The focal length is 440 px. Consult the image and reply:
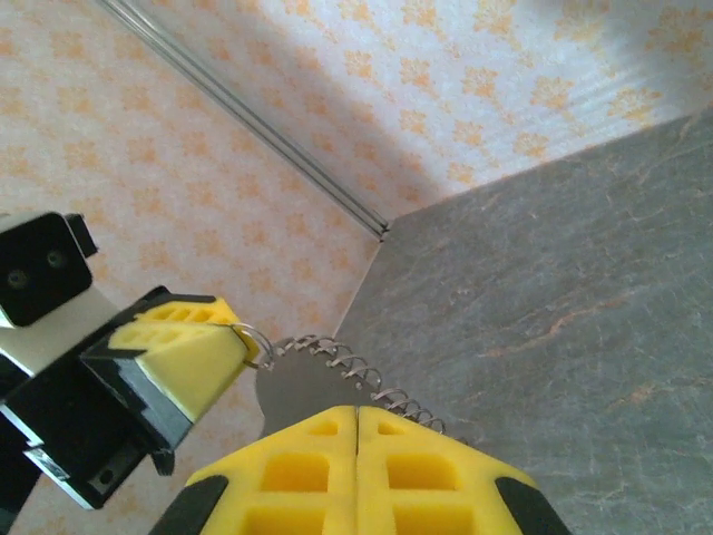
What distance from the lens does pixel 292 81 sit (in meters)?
0.76

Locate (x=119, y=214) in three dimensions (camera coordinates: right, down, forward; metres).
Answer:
(-0.409, -0.084, 0.734)

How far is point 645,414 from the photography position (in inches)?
13.50

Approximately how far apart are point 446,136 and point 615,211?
0.30 meters

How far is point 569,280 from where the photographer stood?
1.577ft

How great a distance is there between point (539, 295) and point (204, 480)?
0.49 m

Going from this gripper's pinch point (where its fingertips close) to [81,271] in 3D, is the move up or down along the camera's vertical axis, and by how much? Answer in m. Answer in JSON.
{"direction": "up", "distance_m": 0.032}

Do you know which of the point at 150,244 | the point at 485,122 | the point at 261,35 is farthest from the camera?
the point at 150,244

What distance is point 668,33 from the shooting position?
445 mm

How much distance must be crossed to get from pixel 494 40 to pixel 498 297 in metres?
0.32

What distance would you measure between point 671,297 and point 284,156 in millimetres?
724

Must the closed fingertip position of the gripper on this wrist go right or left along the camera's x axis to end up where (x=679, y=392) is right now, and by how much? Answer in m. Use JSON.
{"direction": "right", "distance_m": 0.246}

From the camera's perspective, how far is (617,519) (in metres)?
0.32

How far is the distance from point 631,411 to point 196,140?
2.591 feet

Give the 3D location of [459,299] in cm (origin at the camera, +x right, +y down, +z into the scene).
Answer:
(13.7, 4.9, 60.8)

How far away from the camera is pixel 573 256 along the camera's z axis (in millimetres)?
498

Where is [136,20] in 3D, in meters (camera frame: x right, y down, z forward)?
(-0.397, -0.430, 0.763)

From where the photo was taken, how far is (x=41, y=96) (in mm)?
693

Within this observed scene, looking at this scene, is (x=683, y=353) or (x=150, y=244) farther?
(x=150, y=244)

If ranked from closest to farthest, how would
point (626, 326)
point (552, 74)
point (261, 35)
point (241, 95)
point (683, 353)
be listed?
point (683, 353)
point (626, 326)
point (552, 74)
point (261, 35)
point (241, 95)

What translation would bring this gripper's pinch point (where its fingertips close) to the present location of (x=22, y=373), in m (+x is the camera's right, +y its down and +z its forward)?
(-0.158, 0.016, 0.108)

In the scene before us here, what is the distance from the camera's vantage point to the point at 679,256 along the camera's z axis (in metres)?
0.40

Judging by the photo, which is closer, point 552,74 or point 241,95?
point 552,74

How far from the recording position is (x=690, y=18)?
0.43m

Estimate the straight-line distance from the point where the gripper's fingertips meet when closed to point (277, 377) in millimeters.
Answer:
101

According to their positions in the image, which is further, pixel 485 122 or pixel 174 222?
pixel 174 222

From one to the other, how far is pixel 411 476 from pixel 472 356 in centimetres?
47.5
